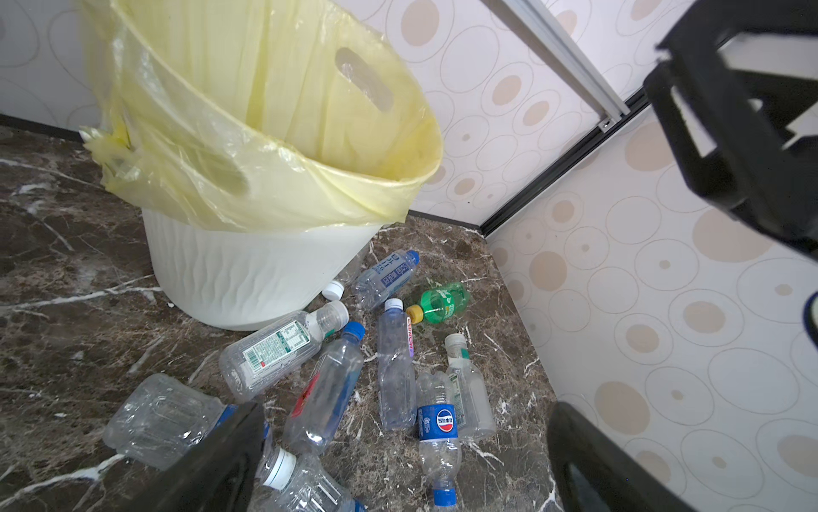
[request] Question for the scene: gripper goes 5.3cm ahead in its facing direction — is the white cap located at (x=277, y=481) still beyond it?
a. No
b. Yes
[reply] b
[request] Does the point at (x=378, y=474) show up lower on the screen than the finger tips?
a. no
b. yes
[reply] b
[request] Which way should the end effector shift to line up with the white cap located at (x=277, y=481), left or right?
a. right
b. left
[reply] b
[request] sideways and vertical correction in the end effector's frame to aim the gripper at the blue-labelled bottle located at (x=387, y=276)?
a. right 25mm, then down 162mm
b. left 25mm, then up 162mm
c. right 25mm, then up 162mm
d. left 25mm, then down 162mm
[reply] d
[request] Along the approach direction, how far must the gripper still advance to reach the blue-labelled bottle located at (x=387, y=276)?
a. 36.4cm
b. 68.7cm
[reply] a
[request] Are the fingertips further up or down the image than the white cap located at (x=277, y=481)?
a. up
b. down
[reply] a
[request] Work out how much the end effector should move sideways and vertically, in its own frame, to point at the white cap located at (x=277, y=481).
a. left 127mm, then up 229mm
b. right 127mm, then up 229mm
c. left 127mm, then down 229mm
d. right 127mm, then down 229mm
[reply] c
